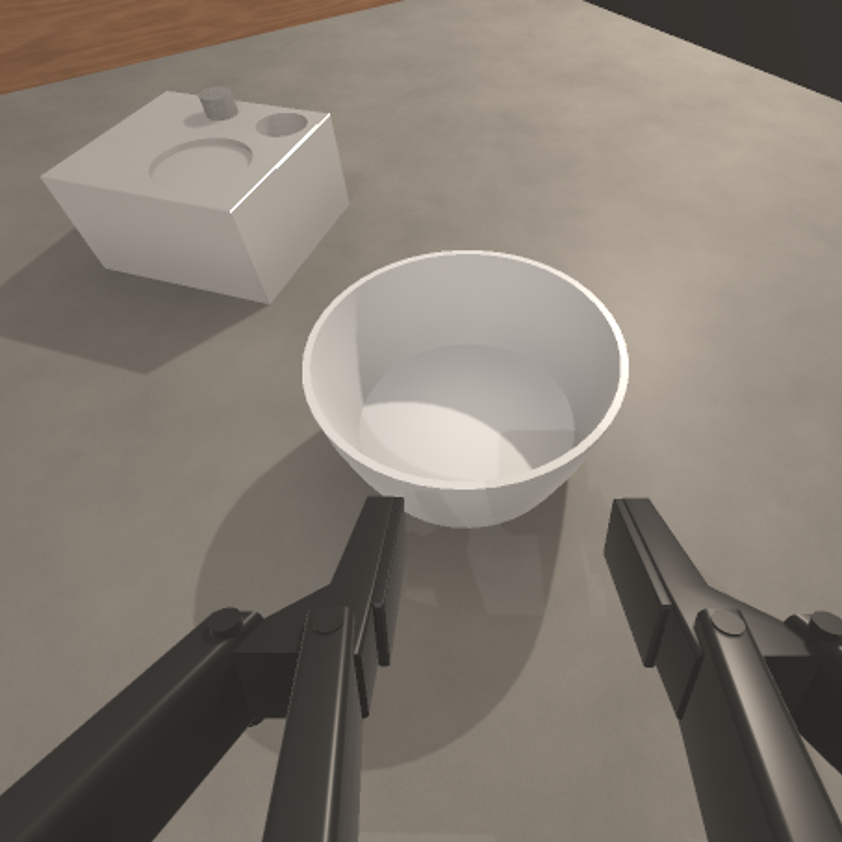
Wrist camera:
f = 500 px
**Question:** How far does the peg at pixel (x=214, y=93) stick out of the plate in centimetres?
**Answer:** 1.0 cm

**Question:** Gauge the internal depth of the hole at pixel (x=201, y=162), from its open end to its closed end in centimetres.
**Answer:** 0.3 cm

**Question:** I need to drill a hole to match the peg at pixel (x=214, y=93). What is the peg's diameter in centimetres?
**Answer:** 1.7 cm

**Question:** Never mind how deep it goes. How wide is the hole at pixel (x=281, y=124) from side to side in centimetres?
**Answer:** 2.8 cm

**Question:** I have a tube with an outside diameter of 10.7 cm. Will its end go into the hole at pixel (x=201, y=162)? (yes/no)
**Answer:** no

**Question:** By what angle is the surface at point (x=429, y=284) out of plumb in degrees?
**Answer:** 10°

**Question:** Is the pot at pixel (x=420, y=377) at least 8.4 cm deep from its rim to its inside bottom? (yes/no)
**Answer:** no

